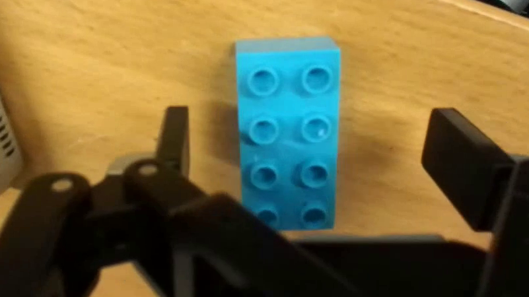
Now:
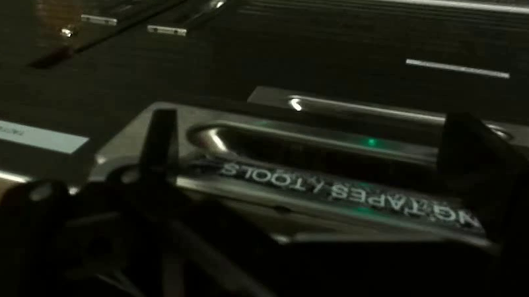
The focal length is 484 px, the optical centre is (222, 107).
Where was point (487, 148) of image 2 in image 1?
on the gripper
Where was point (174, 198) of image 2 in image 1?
on the gripper
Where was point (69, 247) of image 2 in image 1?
on the gripper
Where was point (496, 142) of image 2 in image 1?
on the gripper
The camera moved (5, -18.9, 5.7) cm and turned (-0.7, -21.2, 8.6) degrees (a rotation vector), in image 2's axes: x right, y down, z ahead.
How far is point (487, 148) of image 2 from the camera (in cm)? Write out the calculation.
In image 1: it moves with the camera, so can't triangulate
Estimated depth ≈ 13.6 cm
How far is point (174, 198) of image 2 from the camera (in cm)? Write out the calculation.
In image 1: it moves with the camera, so can't triangulate
Estimated depth ≈ 10.3 cm
